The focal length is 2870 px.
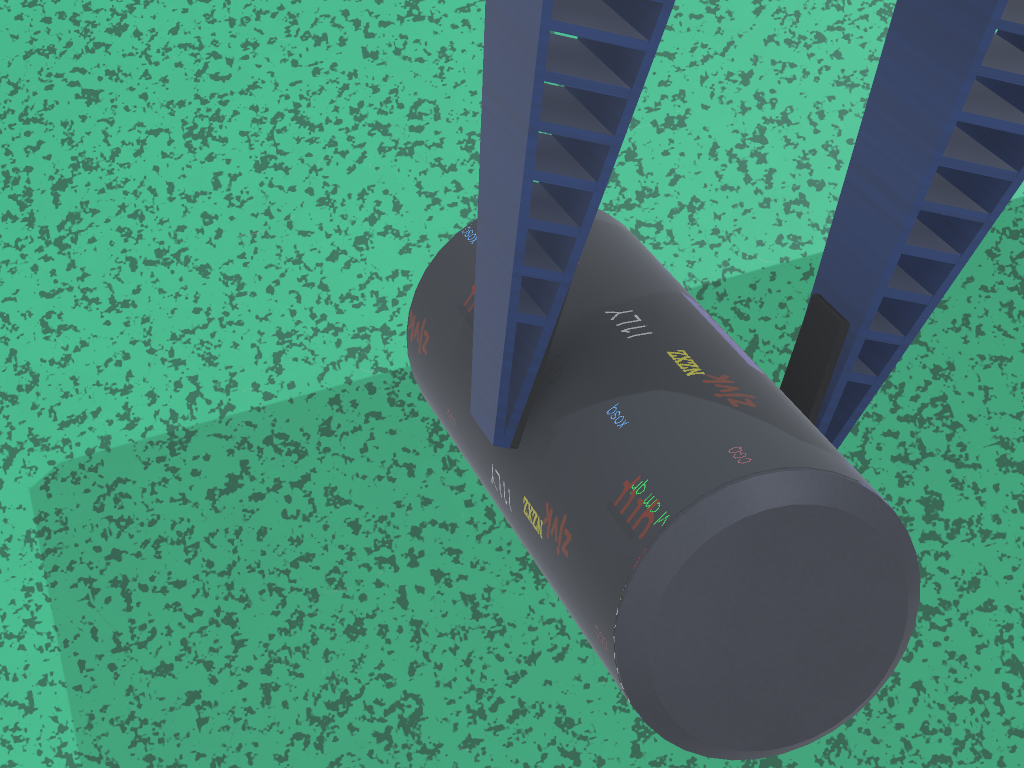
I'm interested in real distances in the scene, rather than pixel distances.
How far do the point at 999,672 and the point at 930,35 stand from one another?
3.664ft

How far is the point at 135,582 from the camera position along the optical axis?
1665 millimetres

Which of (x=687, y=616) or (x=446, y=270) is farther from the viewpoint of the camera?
(x=446, y=270)

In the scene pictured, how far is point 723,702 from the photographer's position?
464 millimetres

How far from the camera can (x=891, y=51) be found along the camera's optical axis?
516 mm

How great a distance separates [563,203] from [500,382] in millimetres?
33

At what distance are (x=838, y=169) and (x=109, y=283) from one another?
1.473 feet

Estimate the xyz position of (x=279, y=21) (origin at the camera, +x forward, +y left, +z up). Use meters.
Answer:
(1.829, 0.148, 0.231)

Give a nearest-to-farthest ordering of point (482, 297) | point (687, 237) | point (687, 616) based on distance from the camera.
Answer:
point (687, 616), point (482, 297), point (687, 237)

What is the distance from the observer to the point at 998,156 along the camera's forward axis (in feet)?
1.675

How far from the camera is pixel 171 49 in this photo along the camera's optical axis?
72.01 inches

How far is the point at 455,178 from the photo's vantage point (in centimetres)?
176.3

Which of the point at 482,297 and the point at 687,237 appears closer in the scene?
the point at 482,297

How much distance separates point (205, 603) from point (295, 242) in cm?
24.0

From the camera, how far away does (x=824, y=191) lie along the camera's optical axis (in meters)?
1.729

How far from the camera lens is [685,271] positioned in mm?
1715

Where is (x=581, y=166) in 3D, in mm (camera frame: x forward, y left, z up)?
(488, -12, 37)

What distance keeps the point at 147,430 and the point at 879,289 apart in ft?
4.051

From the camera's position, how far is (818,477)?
1.498ft

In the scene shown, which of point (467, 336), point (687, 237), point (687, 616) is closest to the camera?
point (687, 616)

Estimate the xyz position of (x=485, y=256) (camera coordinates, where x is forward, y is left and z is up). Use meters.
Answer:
(0.500, 0.005, 0.022)

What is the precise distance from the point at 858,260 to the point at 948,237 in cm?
1.7
